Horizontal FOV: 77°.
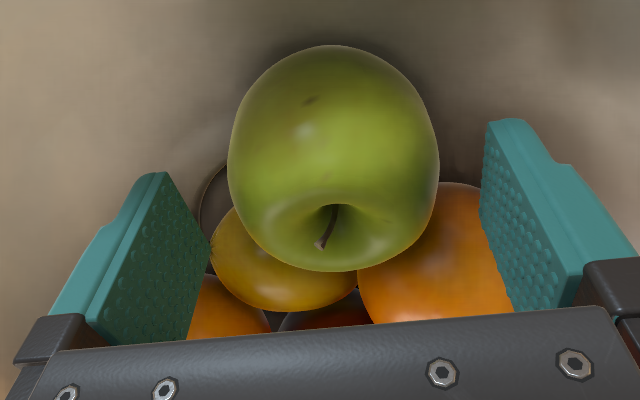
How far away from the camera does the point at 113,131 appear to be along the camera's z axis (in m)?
0.155

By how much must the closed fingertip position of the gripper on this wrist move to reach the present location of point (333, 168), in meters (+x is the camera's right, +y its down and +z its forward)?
(0.001, -0.006, -0.022)

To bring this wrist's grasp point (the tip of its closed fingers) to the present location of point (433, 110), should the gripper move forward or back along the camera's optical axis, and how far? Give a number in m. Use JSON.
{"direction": "forward", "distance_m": 0.037}

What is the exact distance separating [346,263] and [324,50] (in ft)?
0.235

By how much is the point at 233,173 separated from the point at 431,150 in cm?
6.1

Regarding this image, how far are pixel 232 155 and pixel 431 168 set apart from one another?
2.43 inches

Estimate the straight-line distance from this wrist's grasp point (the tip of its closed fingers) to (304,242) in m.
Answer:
0.019

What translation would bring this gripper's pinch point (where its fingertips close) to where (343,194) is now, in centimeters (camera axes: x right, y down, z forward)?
(0.4, 0.0, -1.9)

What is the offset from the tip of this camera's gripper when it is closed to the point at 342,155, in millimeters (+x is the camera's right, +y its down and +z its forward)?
(3, -10, -23)

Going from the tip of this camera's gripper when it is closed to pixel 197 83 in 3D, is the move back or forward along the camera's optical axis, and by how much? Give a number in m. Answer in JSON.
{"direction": "forward", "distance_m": 0.022}

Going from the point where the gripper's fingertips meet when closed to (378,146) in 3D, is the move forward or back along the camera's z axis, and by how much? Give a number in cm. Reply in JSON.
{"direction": "back", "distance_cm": 2.1}

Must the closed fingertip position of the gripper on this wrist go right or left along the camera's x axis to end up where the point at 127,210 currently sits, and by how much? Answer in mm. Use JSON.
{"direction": "left", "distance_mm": 57}

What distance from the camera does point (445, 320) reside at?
0.064 m

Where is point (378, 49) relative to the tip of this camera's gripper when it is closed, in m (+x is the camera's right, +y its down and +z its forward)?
(0.018, -0.053, 0.016)

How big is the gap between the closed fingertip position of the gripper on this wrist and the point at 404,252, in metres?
0.040

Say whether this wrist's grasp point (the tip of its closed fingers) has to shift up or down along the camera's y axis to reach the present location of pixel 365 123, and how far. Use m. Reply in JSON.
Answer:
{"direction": "up", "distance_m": 0.019}

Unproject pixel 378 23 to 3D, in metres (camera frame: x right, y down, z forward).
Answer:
(0.020, -0.060, 0.138)

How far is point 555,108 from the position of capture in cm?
14.8

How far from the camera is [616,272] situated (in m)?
0.070

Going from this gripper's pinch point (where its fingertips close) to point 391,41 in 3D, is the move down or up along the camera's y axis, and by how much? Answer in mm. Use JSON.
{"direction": "up", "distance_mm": 54}
